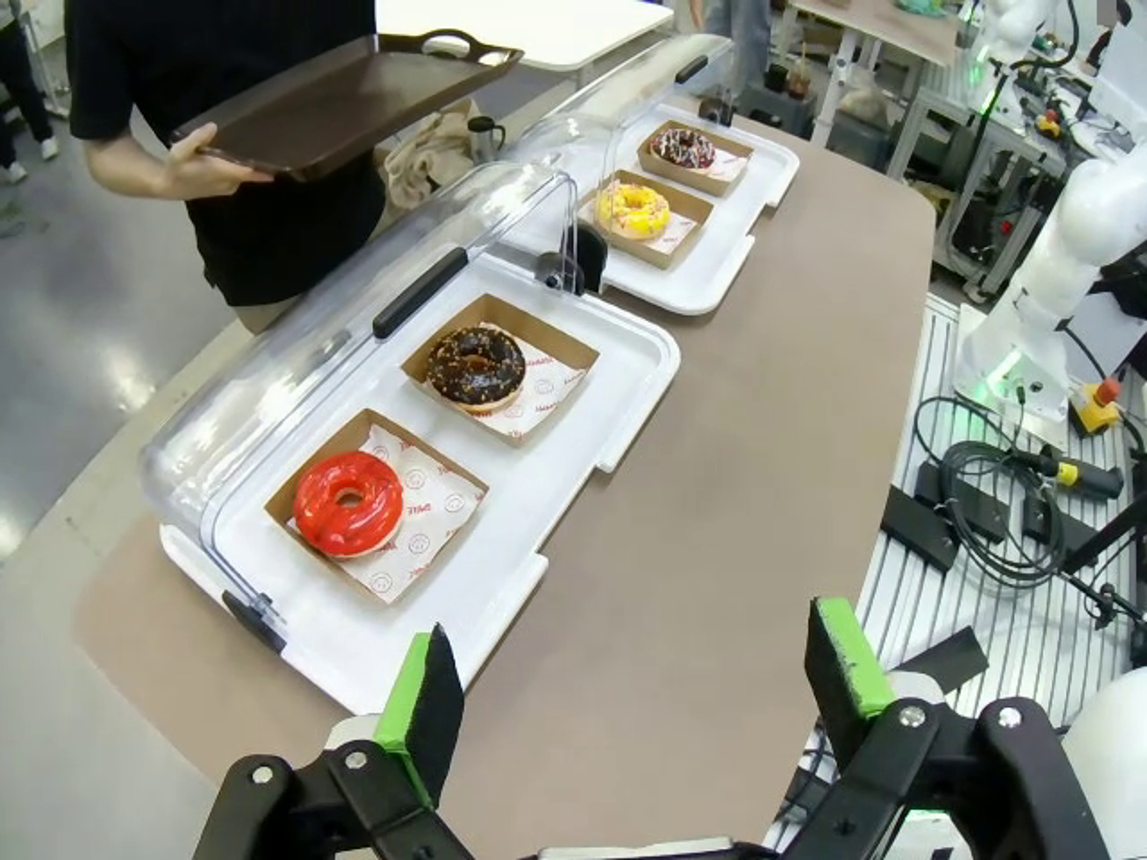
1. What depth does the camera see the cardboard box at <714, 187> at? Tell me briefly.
Roughly 83.2 cm from the viewpoint.
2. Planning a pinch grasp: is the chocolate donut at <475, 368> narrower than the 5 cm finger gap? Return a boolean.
False
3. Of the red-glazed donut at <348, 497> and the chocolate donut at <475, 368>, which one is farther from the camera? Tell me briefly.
the chocolate donut
